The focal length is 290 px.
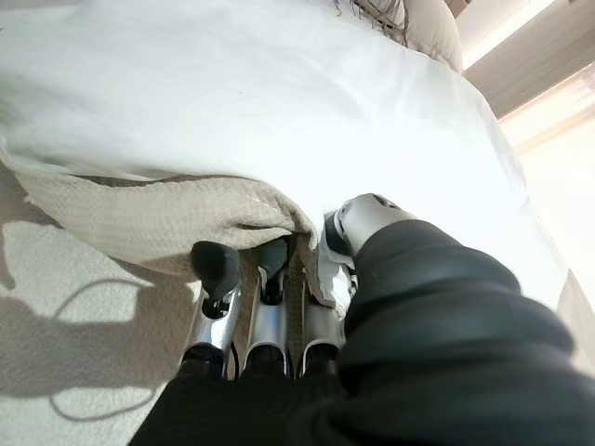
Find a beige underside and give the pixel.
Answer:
(140, 218)

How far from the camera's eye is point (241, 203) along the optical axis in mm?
117
